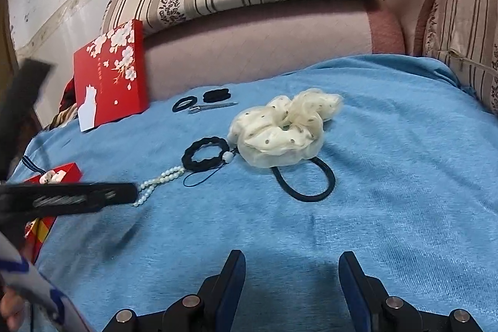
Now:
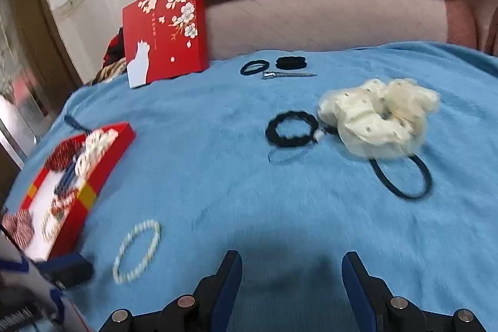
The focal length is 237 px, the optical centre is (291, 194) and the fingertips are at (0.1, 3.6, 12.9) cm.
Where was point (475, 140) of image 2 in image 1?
[392, 135]
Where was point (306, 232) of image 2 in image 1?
[210, 246]
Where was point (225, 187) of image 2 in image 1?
[147, 213]
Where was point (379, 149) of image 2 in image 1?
[280, 158]
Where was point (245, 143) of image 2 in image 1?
[166, 172]
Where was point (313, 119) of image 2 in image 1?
[224, 143]
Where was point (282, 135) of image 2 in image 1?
[194, 160]
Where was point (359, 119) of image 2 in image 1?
[257, 133]
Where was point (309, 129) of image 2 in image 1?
[219, 151]
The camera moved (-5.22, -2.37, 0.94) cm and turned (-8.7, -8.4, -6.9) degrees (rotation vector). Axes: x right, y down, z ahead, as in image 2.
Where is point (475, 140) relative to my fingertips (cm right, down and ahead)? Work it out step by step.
Match in image 1: (392, 135)
Lens distortion: too large to triangulate
Estimated depth ≈ 20.0 cm
Right of the camera ≈ 20.5 cm
Down from the camera ≈ -6.1 cm
Offset = (right, down, depth) - fingertips = (20.5, -6.1, 20.0) - (0.1, 3.6, 12.9) = (20.4, -9.7, 7.1) cm
Between the fingers? no
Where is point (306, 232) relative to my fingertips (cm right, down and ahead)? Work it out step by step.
Match in image 1: (210, 246)
Lens distortion: too large to triangulate
Estimated depth ≈ 17.6 cm
Right of the camera = (x - centre x) · depth / focal length = (306 - 291) · 17.6 / 237 = 1.1 cm
Down from the camera = (y - centre y) · depth / focal length = (232 - 194) · 17.6 / 237 = 2.8 cm
Offset = (right, down, depth) - fingertips = (1.1, 2.8, 17.6) - (0.1, 3.6, 12.9) = (1.0, -0.8, 4.7) cm
Between the fingers? no
